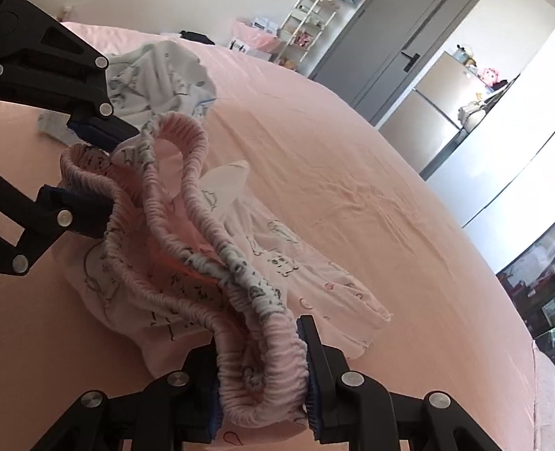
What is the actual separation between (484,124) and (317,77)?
170.2cm

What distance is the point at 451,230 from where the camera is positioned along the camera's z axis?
761 mm

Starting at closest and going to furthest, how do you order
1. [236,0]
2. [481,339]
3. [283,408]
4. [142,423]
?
[142,423] < [283,408] < [481,339] < [236,0]

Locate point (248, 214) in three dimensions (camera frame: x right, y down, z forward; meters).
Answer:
(-0.025, -0.010, 0.250)

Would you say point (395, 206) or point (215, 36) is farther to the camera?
point (215, 36)

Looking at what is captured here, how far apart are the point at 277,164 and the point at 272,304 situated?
331 mm

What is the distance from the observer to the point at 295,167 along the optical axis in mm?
418

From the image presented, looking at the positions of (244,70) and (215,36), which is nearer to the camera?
(244,70)

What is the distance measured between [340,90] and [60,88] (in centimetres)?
273.3

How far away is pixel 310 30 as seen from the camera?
203.8 centimetres

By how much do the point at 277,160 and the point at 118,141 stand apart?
313 millimetres

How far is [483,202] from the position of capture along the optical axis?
1.425 m

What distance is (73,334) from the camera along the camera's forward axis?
12.7cm

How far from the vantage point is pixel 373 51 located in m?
2.143

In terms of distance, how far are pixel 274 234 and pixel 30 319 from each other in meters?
0.193

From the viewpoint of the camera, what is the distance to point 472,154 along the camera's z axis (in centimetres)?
142.8

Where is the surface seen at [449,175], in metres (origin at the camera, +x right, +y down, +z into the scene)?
(1.058, -0.325, 1.556)

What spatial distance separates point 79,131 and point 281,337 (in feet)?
0.348

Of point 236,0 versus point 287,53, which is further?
point 287,53

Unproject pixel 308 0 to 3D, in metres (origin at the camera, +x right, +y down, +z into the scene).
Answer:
(0.257, -1.806, 1.803)

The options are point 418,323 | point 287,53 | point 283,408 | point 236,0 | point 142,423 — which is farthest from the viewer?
point 287,53

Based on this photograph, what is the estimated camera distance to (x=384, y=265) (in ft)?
1.215

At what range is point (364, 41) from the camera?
85.43 inches
